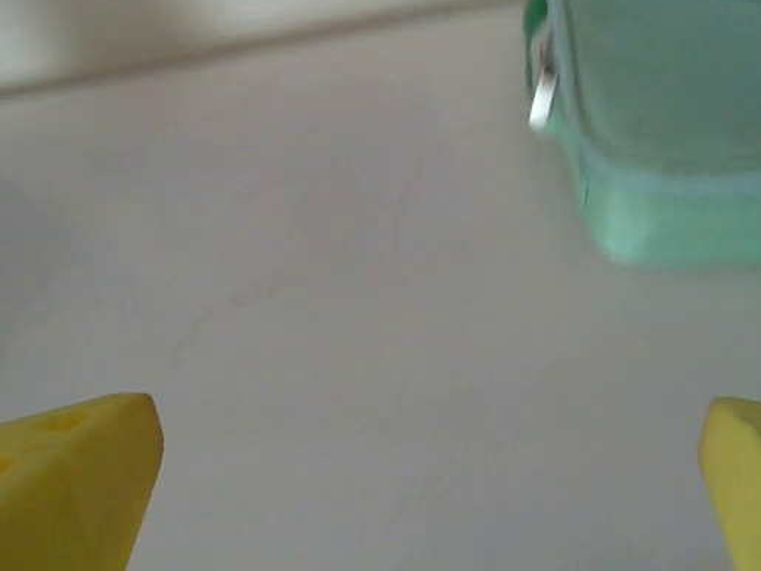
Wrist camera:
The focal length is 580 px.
If I'm the end effector, what's the offset to the mint-green hard case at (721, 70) from my fingertips in centimeters? Number only. Positive means left and down and forward.
Answer: -13.9, -1.1, +20.9
